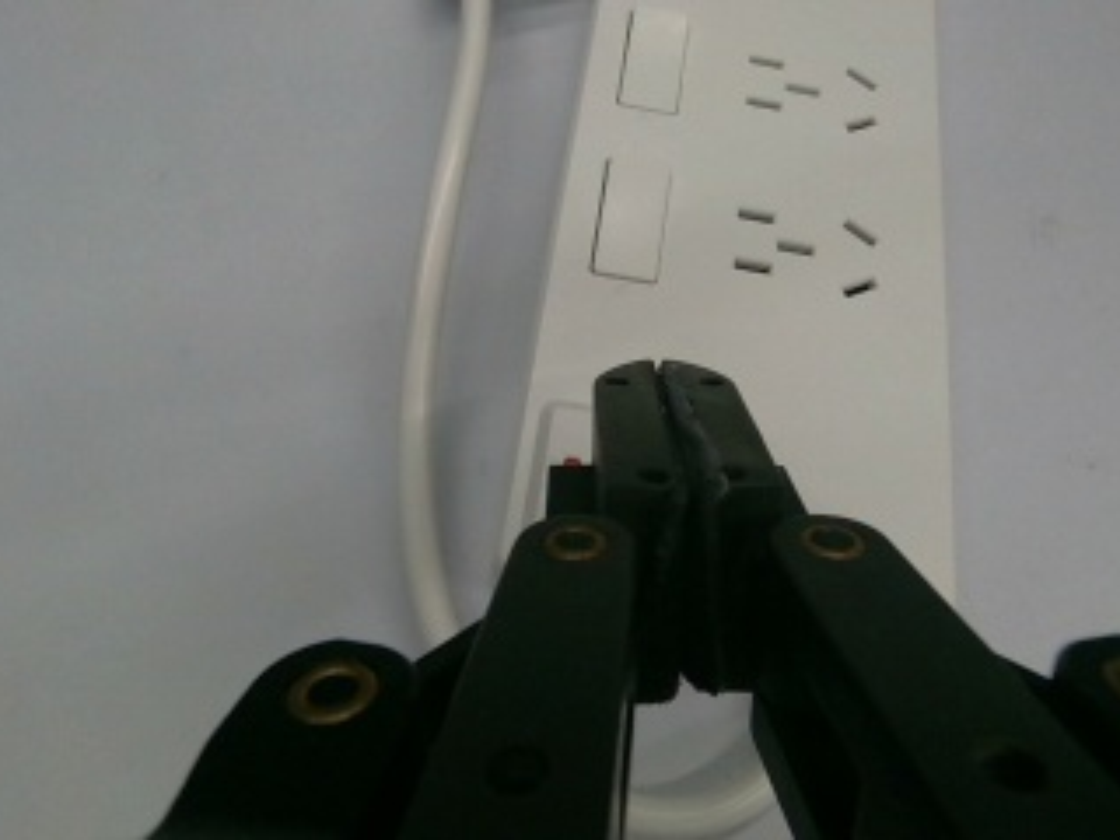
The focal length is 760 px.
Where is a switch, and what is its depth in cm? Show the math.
Pixel: (652, 61)
Edge pixels: (624, 55), (679, 64)
Apparent size = sqrt((679 - 624)^2 + (64 - 55)^2) = 56 px
Physical size ≈ 1.3 cm
Distance = focal length * physical size / apparent size = 760 * 1.3 / 56 = 17.6 cm
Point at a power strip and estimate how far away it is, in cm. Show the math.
Pixel: (747, 260)
Edge pixels: (547, 297), (943, 297)
Apparent size = 943 - 547 = 396 px
Physical size ≈ 8.4 cm
Distance = focal length * physical size / apparent size = 760 * 8.4 / 396 = 16.1 cm
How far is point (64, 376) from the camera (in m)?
0.159
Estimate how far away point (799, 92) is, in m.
0.176
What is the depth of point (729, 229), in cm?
16.1
